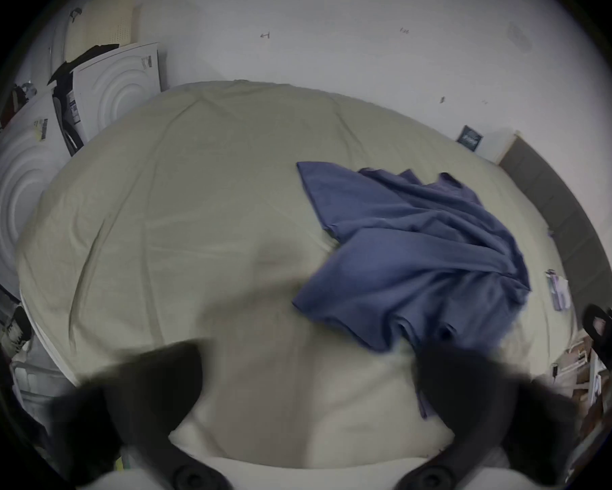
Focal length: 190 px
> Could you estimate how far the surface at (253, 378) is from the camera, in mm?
~115 millimeters
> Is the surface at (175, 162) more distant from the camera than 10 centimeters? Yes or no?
yes
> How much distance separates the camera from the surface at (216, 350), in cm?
~12.2 centimeters
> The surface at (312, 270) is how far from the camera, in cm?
~16.8 centimeters
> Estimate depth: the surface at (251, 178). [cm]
~21.9 centimeters
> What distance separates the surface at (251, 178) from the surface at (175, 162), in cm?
~13.2 centimeters
